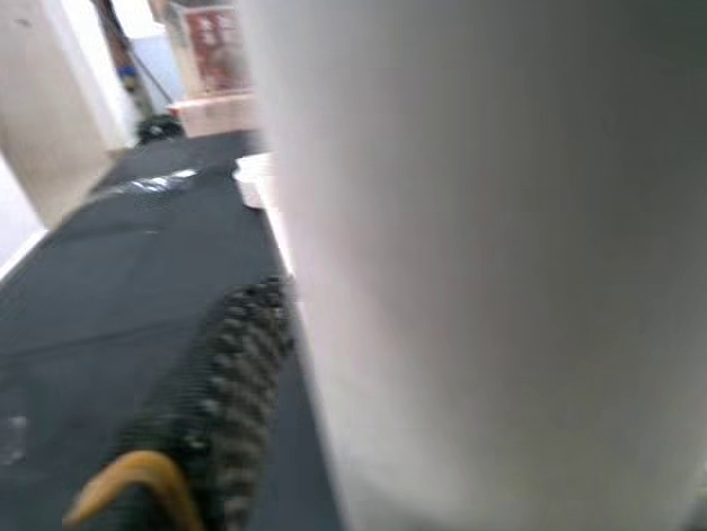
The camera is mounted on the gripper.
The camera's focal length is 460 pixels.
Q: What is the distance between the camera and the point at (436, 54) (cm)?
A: around 3.9 cm
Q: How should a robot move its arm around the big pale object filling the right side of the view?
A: It should move slowly and keep clear of it to avoid bumping into it.
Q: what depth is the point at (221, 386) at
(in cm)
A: around 6.4 cm
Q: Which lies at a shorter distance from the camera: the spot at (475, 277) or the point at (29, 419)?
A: the spot at (475, 277)
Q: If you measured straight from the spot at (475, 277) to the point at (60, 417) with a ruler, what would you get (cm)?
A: around 32.9 cm
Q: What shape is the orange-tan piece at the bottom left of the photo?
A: It is curved, like a hook or an arch.
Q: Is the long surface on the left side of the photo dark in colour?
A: Yes, it's dark.
